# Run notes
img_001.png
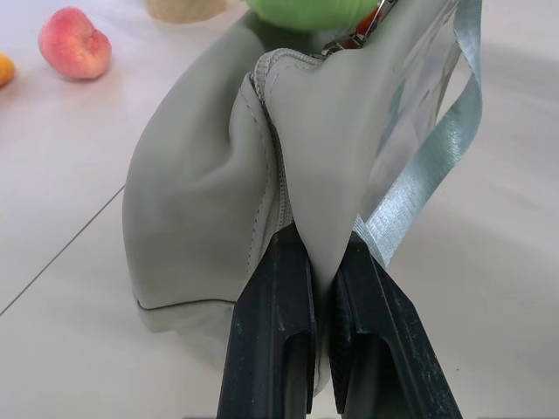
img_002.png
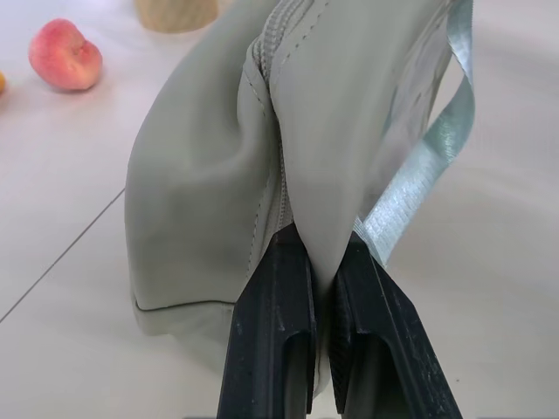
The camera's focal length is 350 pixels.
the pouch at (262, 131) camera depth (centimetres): 8.7
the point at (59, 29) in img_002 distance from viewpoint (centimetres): 31.0
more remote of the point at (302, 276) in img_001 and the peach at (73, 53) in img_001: peach at (73, 53) in img_001
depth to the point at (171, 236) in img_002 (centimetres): 10.5
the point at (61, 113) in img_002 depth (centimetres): 32.8
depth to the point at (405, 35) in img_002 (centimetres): 8.5
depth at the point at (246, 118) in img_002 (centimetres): 9.0
